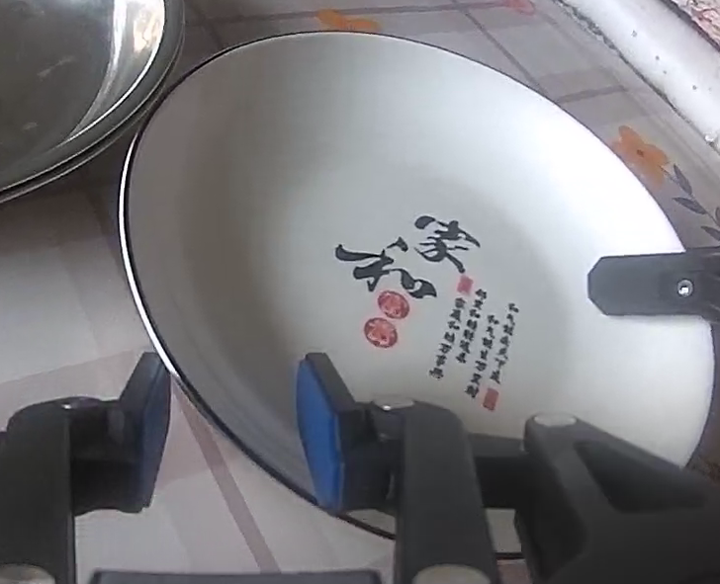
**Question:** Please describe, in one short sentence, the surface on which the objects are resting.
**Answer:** The objects are resting on a light-coloured surface patterned with bands and orange flowers.

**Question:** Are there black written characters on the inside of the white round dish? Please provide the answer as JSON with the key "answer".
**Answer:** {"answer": "yes"}

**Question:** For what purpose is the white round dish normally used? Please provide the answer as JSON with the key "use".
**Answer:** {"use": "serving or holding food"}

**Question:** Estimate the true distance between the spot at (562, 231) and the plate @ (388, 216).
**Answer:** 60 mm

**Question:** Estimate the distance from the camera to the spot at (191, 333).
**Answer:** 156 mm

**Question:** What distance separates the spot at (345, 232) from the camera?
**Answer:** 214 mm

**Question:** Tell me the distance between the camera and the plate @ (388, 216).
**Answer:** 222 mm

